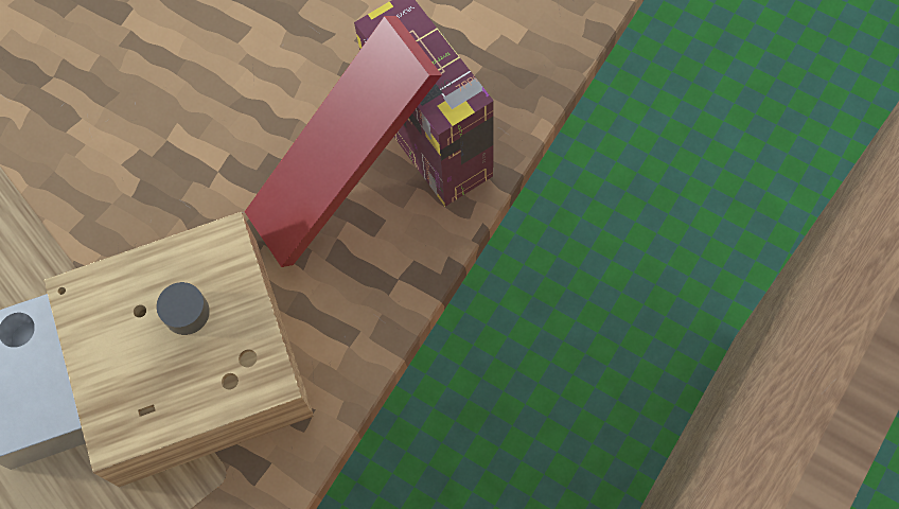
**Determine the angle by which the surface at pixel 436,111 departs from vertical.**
approx. 90°

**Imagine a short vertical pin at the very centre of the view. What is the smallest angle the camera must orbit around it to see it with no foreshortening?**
approx. 69°

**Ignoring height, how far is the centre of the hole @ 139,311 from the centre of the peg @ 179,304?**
approx. 4cm

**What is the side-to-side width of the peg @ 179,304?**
approx. 4cm

